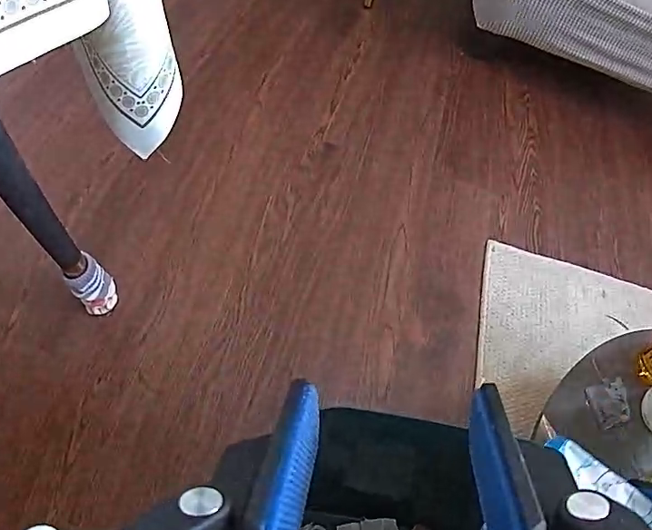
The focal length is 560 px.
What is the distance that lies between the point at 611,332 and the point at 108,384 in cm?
70.9

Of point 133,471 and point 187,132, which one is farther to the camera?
point 187,132

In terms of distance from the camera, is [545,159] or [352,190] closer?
[352,190]

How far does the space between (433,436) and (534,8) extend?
905mm

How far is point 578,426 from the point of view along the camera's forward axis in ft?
1.74

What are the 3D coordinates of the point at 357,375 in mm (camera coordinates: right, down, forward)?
(38, 137, 685)

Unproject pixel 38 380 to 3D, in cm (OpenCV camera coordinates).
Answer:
(-35.9, 14.1, 61.5)

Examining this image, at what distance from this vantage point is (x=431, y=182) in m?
0.90

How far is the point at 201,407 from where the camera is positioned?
0.63 meters

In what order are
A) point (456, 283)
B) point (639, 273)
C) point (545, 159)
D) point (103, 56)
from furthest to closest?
point (545, 159)
point (639, 273)
point (456, 283)
point (103, 56)

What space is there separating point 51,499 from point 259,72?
2.624ft

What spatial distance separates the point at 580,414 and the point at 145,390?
49.6cm

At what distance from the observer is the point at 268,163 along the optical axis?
2.856 feet

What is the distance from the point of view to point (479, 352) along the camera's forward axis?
0.72 m

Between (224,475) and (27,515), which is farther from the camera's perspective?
(27,515)

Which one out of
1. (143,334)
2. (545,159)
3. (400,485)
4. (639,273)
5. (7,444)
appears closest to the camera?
(400,485)

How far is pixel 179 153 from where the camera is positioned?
0.86 meters

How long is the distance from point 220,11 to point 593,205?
86.8 centimetres

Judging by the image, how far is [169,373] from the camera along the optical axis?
0.65 m

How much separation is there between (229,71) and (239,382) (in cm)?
60.8

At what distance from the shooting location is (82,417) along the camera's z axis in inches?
23.61

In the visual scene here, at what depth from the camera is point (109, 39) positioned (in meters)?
0.36

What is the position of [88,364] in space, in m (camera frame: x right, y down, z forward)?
(-0.296, 0.122, 0.640)
